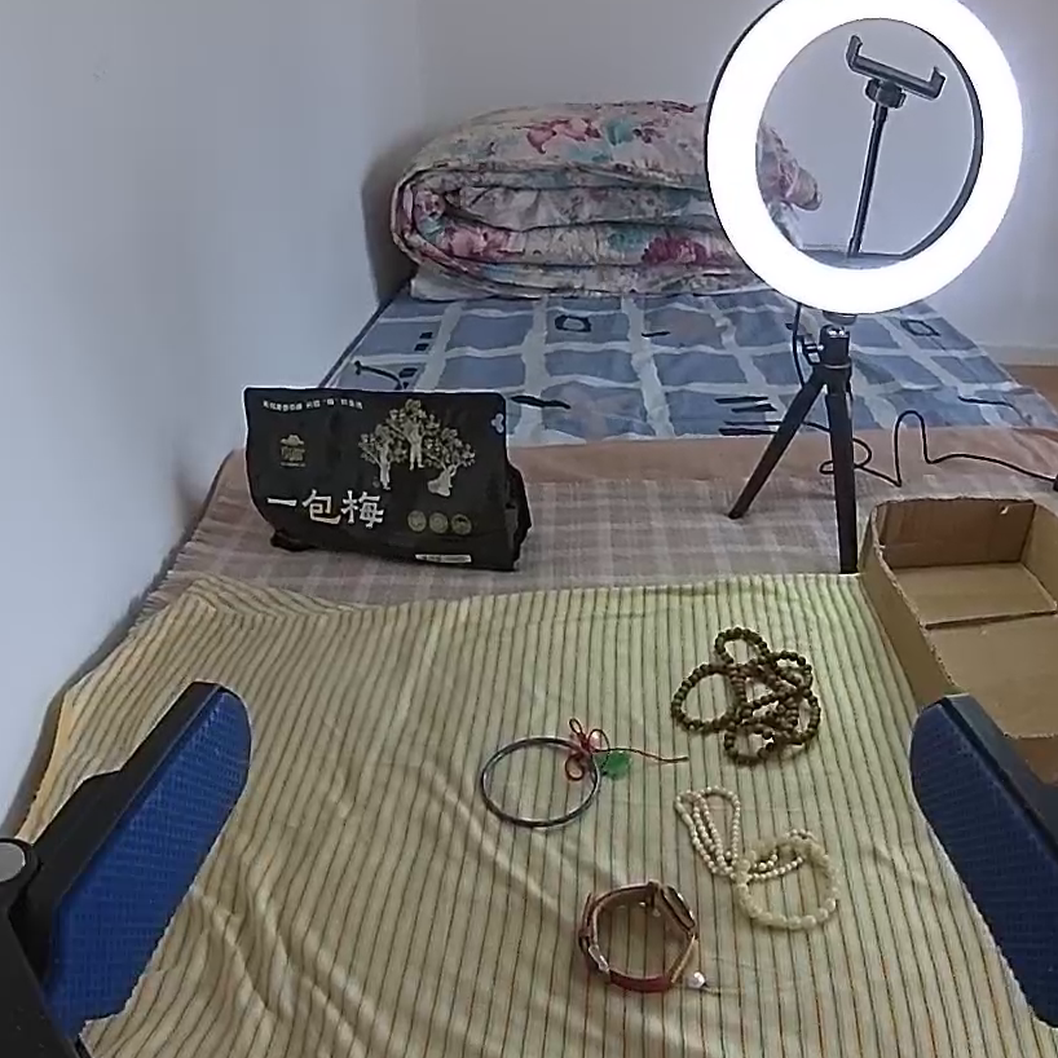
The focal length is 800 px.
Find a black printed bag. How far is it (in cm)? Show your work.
Position in the image: (383, 481)
Endpoints: (385, 559), (389, 390)
Size in pixels = √((389 - 385)² + (559 - 390)²) = 169 px
Actual size ≈ 14.3 cm
Depth = focal length × actual size / size in pixels = 800 × 14.3 / 169 = 67.7 cm
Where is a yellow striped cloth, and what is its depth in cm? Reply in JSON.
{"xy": [338, 882], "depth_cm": 38.5}
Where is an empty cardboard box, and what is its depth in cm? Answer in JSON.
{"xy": [1023, 636], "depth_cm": 52.9}
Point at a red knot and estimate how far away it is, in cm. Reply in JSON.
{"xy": [585, 748], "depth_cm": 47.2}
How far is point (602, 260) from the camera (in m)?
1.372
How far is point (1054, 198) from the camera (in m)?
1.726
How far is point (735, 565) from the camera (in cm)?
64.8
